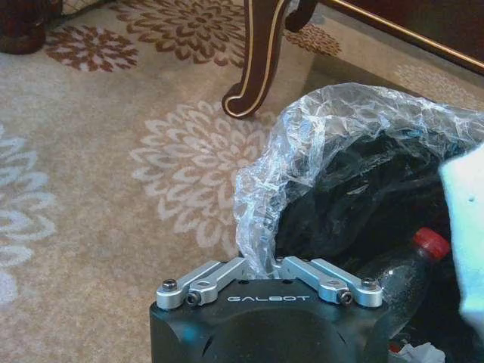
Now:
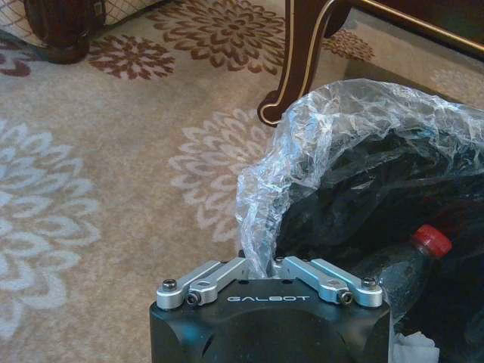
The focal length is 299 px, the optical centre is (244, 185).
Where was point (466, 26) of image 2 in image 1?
[412, 20]
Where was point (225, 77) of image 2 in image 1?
[190, 70]
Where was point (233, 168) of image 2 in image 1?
[196, 159]
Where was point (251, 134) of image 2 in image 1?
[215, 126]
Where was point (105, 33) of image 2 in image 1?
[64, 23]
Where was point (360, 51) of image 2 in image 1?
[327, 46]
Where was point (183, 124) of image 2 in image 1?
[146, 117]
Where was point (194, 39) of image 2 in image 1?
[160, 31]
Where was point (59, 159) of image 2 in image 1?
[11, 153]
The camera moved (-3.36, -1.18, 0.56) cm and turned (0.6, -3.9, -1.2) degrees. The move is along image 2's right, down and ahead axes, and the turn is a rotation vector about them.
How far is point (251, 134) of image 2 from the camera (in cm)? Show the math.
Match in image 1: (215, 126)
Lens distortion: small
Corrected for the turn = (215, 126) rotated by (-0.6, 3.9, 1.2) degrees = (237, 129)
Shift in x = 237 - 251 = -14 px
Pixels from centre = 237 - 244 = -7 px
Depth = (focal length · move right - pixels from centre · move ahead) / shift = (299 · (-3.36) - (-7) · 0.56) / (-14) = (-1004.64 - (-3.92)) / (-14) = -1000.72 / (-14) = 71.5 cm
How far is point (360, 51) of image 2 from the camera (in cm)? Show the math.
Match in image 1: (327, 46)
Lens distortion: small
Corrected for the turn = (327, 46) rotated by (-0.6, 3.9, 1.2) degrees = (352, 49)
Shift in x = 352 - 360 = -8 px, too small to triangulate
Depth by eye ≈ 122.2 cm
